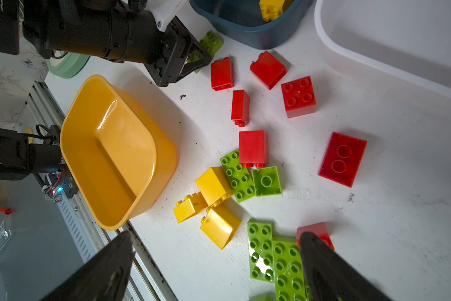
### Sideways, where's the red lego at [345, 148] compared to the fingertips, in millimetres?
For the red lego at [345, 148]: 145 mm to the right.

### You're looking through the wrist camera. How would you move to aim straight at the white tray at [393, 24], in millimetres?
Needs 204 mm to the right and 103 mm up to point at the white tray.

### how far ahead along the gripper direction is the white tray
Measure in millimetres.
Close to 176 mm.

